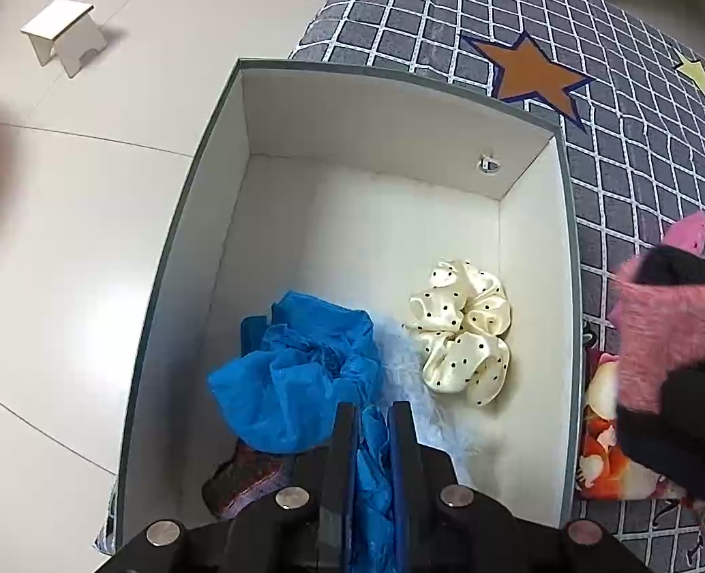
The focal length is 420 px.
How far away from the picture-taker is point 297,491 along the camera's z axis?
7.9cm

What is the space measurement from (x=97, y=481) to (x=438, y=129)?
1.019 metres

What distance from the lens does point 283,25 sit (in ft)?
3.598

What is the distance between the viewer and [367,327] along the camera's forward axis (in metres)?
0.211

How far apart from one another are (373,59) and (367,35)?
0.035 meters

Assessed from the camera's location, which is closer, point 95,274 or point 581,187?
point 581,187

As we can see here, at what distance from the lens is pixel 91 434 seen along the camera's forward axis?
81.8 cm

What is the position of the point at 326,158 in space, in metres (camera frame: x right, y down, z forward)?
(-0.019, -0.090, 0.288)

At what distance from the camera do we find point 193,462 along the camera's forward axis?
0.211 m

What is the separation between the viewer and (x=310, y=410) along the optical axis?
0.584ft

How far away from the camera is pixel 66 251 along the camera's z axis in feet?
3.001

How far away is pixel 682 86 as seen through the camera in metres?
0.399

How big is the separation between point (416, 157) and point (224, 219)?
13.3 cm

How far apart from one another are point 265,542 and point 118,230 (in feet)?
3.419

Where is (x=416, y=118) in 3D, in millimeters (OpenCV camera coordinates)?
(38, -103, 240)

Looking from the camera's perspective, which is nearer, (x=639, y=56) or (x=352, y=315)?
(x=352, y=315)

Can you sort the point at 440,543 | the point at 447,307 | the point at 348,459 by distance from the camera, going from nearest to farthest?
the point at 440,543 → the point at 348,459 → the point at 447,307

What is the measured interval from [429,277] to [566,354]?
0.381 ft

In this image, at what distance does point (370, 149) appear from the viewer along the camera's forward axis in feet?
0.899

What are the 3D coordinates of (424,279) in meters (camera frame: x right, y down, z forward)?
(0.048, -0.005, 0.279)

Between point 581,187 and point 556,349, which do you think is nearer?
point 556,349

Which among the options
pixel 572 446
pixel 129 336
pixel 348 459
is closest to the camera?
pixel 348 459

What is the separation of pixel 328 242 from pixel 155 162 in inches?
34.98
